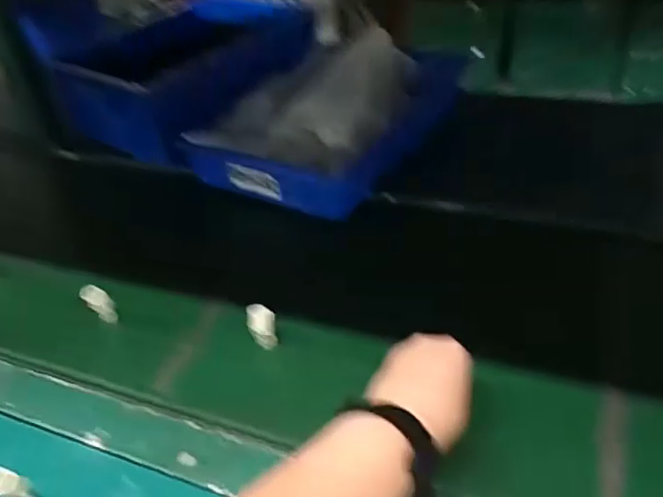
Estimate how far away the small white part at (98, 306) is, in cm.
64.3
